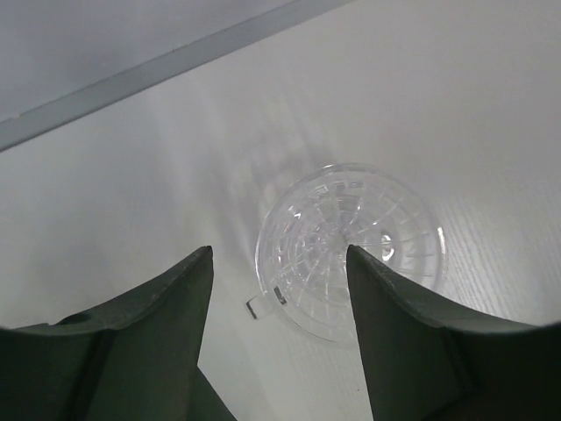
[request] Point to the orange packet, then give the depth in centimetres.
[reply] I can't spot any orange packet.
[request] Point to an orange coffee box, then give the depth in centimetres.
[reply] This image doesn't seem to have an orange coffee box in it.
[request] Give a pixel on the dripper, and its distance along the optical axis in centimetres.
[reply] (321,246), 27 cm
